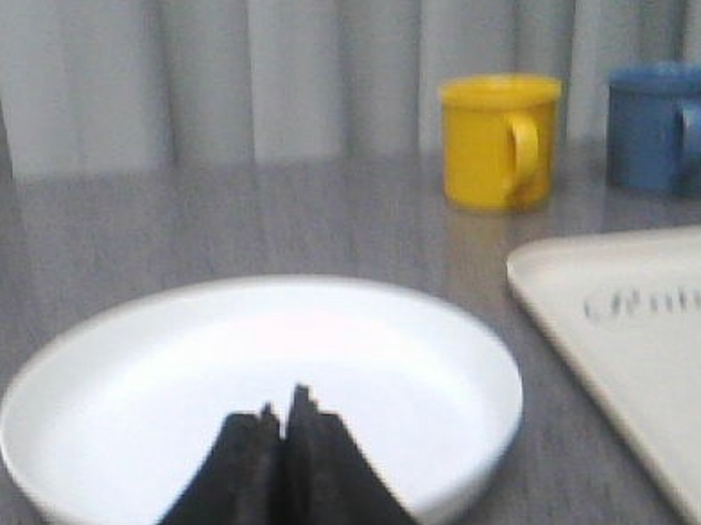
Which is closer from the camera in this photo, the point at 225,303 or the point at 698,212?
the point at 225,303

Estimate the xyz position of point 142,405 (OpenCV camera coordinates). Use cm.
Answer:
(-8.4, 5.8, 35.0)

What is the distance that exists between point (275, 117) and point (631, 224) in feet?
1.013

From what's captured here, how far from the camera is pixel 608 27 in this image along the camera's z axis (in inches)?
28.66

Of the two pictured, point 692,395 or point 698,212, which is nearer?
point 692,395

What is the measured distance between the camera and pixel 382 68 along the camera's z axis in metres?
0.736

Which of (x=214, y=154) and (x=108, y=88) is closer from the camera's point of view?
(x=108, y=88)

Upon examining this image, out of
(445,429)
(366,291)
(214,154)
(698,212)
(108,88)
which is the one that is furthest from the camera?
(214,154)

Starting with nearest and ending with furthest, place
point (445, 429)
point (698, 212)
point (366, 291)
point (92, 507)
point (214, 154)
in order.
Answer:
1. point (92, 507)
2. point (445, 429)
3. point (366, 291)
4. point (698, 212)
5. point (214, 154)

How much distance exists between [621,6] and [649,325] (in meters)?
0.412

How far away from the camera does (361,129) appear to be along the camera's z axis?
0.752 m

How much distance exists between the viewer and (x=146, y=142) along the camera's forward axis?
716 mm

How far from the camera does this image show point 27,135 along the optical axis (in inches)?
27.76

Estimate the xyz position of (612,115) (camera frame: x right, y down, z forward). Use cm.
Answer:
(17.4, -9.8, 60.6)

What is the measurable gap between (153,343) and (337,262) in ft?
0.485

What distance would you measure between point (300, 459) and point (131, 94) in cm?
63.6

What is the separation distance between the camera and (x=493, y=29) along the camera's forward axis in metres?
0.729

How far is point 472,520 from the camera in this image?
0.274 metres

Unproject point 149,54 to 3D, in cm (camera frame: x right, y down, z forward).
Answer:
(-16.0, -16.6, 69.6)

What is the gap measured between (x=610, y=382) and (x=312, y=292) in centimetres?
13.7

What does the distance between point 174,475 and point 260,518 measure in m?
0.222

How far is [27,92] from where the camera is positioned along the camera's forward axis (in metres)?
0.693

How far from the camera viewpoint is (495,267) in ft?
1.578
